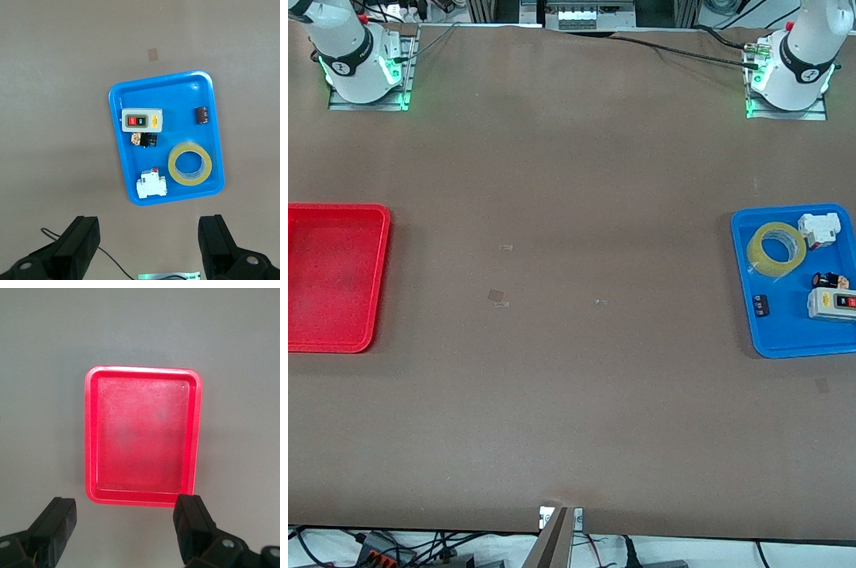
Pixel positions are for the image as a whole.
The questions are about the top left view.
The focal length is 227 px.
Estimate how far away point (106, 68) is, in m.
0.585
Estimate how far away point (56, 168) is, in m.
0.635
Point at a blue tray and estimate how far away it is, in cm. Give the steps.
Location: (167, 81)
Edges: (158, 77), (177, 200)
Size in the image = √((177 - 158)² + (200 - 77)²) = 124 px
Physical size ≈ 33.0 cm
Distance from the camera = focal length · physical size / size in the image = 227 · 33.0 / 124 = 60.4 cm
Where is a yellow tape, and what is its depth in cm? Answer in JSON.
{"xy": [190, 165], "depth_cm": 63.4}
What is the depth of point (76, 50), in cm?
57.7
